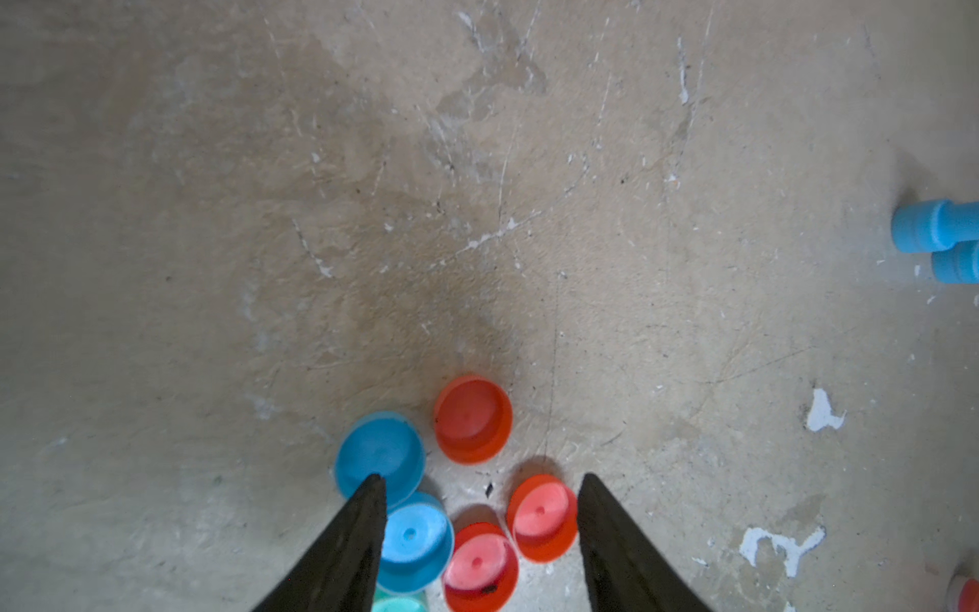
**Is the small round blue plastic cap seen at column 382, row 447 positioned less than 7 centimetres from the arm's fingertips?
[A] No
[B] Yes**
[B]

